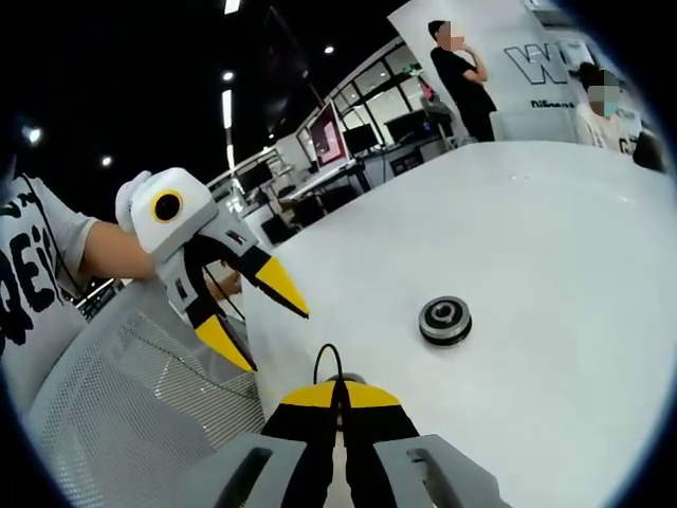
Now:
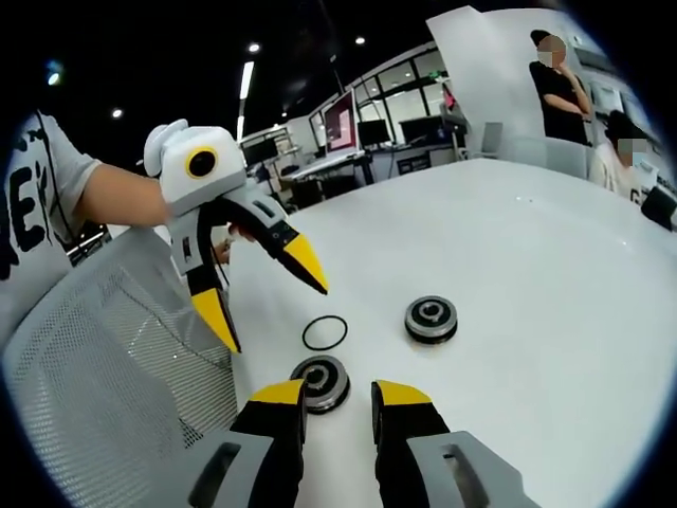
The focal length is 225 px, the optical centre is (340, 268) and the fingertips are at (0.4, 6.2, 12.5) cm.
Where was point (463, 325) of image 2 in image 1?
[477, 320]
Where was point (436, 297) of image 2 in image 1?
[446, 298]
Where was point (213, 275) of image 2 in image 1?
[214, 307]
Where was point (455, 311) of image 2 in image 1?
[467, 308]
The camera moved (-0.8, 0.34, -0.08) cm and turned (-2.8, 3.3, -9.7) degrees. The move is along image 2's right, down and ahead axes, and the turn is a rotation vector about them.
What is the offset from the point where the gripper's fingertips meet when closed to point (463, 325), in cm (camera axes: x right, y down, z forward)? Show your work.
Same point in image 1: (477, 320)
Lens distortion: too large to triangulate
Depth ≈ 15.7 cm
Right of the camera ≈ 9.9 cm
Down from the camera ≈ 4.5 cm
Offset = (right, down, depth) - fingertips = (9.9, 4.5, 15.7) - (0.4, 6.2, 12.5) = (9.5, -1.7, 3.2) cm
If I closed now, would that point be between the fingertips? no
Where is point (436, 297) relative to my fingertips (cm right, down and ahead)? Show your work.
Same point in image 1: (446, 298)
Lens distortion: too large to triangulate
Depth ≈ 17.1 cm
Right of the camera ≈ 7.8 cm
Down from the camera ≈ 2.4 cm
Offset = (right, down, depth) - fingertips = (7.8, 2.4, 17.1) - (0.4, 6.2, 12.5) = (7.4, -3.8, 4.6) cm
If I closed now, would that point be between the fingertips? no
